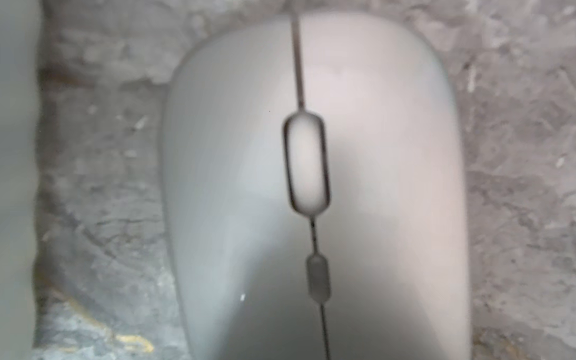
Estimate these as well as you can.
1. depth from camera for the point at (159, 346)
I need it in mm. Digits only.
101
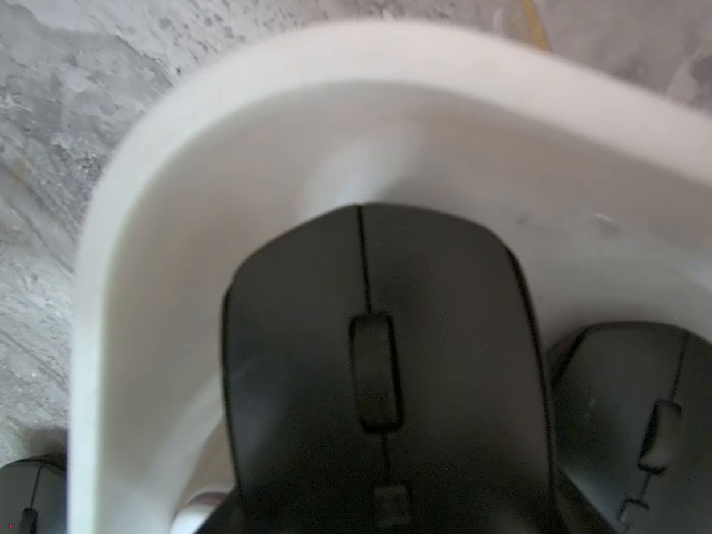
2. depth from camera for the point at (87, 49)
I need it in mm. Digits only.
124
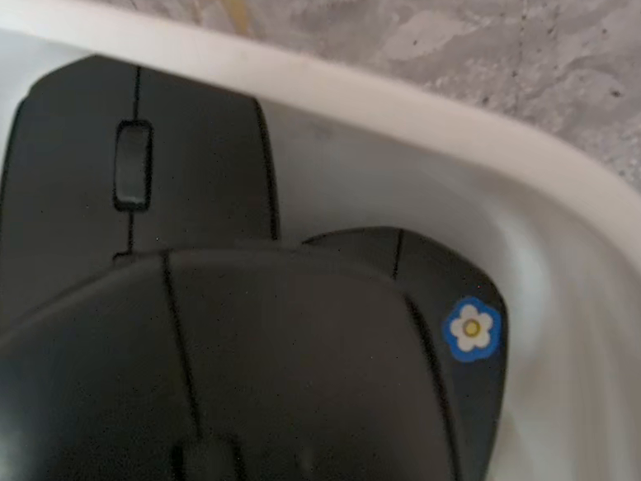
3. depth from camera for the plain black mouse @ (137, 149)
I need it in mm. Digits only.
102
